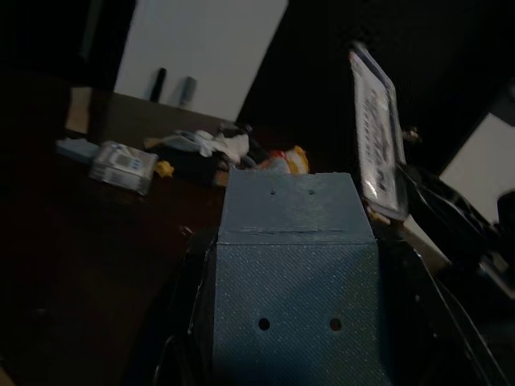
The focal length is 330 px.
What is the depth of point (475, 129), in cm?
106.7
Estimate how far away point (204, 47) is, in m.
0.866
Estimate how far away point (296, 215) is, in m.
0.100
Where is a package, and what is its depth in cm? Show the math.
Pixel: (121, 165)
Edges: (95, 158), (152, 176)
Size in the image = √((152 - 95)² + (176 - 158)²) = 60 px
True size ≈ 6.8 cm
Distance from the camera = focal length · true size / size in the image = 330 · 6.8 / 60 = 37.4 cm
